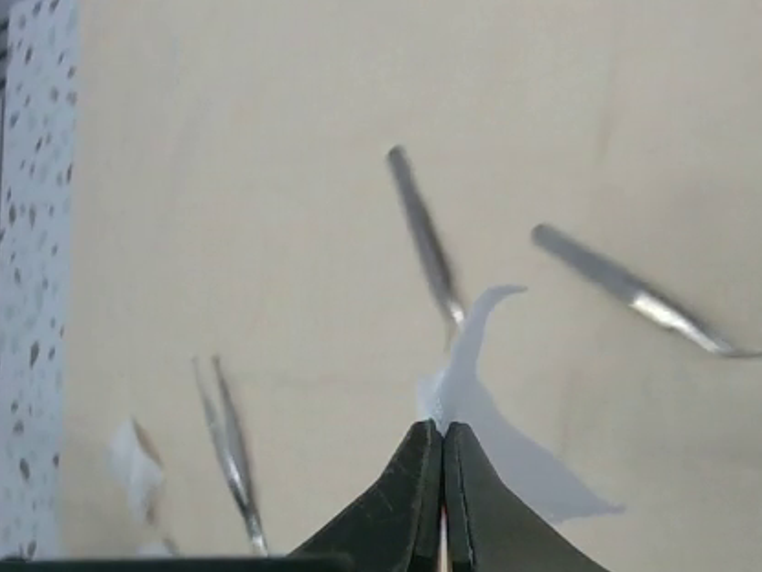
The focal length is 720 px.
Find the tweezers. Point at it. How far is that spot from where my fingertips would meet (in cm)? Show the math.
Where the fingertips would meet: at (443, 439), depth: about 14.9 cm
Tweezers: at (609, 275), depth: about 30.8 cm
Ahead = object depth - fingertip depth = 30.8 - 14.9 = 15.9 cm
Right of the fingertips: about 6.9 cm
Down from the fingertips: about -5.1 cm
Total distance = sqrt(ahead^2 + right^2 + down^2) = sqrt(15.9^2 + 6.9^2 + (-5.1)^2) = 18.1 cm
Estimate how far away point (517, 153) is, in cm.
33.7
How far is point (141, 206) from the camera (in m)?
0.523
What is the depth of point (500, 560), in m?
0.078
